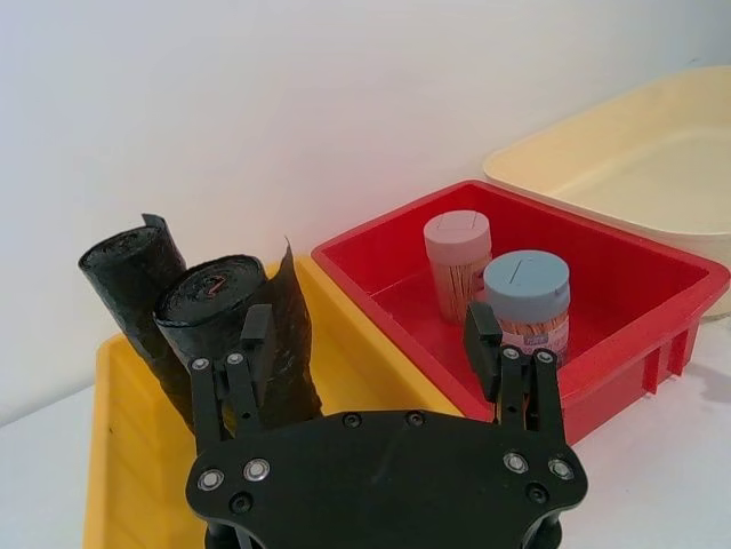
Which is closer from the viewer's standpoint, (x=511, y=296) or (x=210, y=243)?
(x=511, y=296)

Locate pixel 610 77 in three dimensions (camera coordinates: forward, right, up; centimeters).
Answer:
(57.3, 31.3, 24.5)

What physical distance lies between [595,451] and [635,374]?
52 mm

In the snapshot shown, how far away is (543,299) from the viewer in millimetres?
262

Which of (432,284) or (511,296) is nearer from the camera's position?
(511,296)

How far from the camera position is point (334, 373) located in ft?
1.18

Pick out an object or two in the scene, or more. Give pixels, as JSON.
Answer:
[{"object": "garbage bag roll", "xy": [222, 310]}]

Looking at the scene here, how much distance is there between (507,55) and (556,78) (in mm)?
85

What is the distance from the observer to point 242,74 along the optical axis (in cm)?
37.0

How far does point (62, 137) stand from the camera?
0.33m

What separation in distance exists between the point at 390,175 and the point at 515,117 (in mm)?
179

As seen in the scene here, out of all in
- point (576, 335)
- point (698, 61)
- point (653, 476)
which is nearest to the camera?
point (653, 476)

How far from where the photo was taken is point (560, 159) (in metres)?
0.53

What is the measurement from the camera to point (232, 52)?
0.36 m

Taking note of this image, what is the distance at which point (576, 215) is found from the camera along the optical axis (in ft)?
1.17

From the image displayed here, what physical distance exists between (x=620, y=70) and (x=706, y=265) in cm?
40.7

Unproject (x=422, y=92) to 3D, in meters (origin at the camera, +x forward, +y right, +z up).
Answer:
(0.460, 0.056, 0.180)

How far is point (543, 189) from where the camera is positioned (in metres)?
0.52
